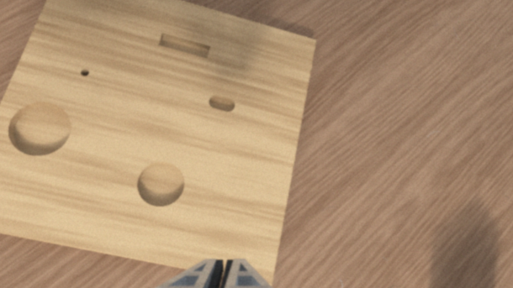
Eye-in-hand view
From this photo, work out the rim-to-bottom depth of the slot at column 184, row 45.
around 0.4 cm
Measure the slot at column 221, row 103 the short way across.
around 0.8 cm
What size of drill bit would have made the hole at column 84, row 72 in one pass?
around 0.4 cm
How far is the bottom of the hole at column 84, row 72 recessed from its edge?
around 0.6 cm
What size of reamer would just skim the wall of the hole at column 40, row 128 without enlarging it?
around 2.8 cm
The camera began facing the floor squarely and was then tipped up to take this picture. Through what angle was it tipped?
around 18°
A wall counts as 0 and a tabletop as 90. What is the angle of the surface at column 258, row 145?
around 90°
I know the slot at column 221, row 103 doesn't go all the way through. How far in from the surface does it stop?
around 0.4 cm
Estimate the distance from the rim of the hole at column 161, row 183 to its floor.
around 0.5 cm
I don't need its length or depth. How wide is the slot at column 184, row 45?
around 0.8 cm
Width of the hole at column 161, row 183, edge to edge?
around 2.3 cm
